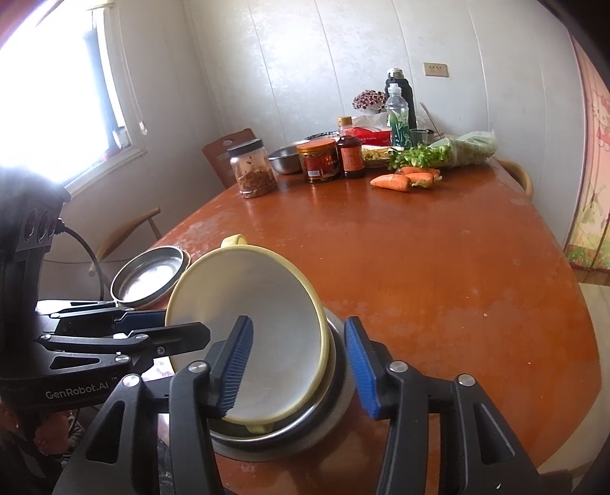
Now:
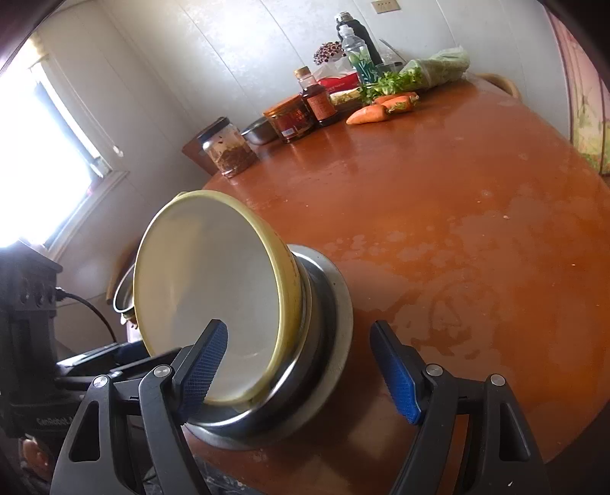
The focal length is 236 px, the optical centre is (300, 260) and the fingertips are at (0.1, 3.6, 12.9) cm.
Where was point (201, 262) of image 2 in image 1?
[237, 300]
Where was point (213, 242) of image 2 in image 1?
[255, 287]
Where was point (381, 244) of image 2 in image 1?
[379, 315]
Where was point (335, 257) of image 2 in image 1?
[338, 315]
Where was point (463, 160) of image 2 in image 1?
[464, 253]
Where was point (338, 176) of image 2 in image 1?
[353, 238]
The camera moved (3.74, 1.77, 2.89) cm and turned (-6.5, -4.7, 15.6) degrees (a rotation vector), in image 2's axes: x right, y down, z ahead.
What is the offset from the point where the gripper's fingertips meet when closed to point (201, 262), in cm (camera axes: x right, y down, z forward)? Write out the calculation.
In image 1: (237, 300)
Lens distortion: small
With the camera's turn undone = (237, 300) rotated by (6.5, 4.7, -15.6) degrees = (267, 285)
Shift in x = 267 - 201 = 66 px
Pixels from centre = 267 - 300 = -33 px
Depth = (focal length * move right - pixels from centre * move ahead) / shift = (236 * 3.74 - (-33) * 2.89) / 66 = (882.64 - (-95.37)) / 66 = 978.01 / 66 = 14.8 cm
Right of the camera: about -6.6 cm
Down from the camera: about 0.2 cm
From the fingertips = (right, down, depth) - fingertips = (-6.6, 0.2, 14.8) - (0.1, 3.6, 12.9) = (-6.7, -3.4, 1.9) cm
Would the fingertips close on that exact spot? no
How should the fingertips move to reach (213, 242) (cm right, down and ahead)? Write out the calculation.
In image 1: (255, 287)
Lens distortion: small
With the camera's turn undone = (255, 287) rotated by (6.5, 4.7, -15.6) degrees = (280, 269)
Shift in x = 280 - 213 = 67 px
Pixels from centre = 280 - 300 = -20 px
Depth = (focal length * move right - pixels from centre * move ahead) / shift = (236 * 3.74 - (-20) * 2.89) / 67 = (882.64 - (-57.8)) / 67 = 940.44 / 67 = 14.0 cm
Right of the camera: about -5.4 cm
Down from the camera: about -1.1 cm
From the fingertips = (right, down, depth) - fingertips = (-5.4, -1.1, 14.0) - (0.1, 3.6, 12.9) = (-5.5, -4.7, 1.1) cm
Would the fingertips close on that exact spot? no
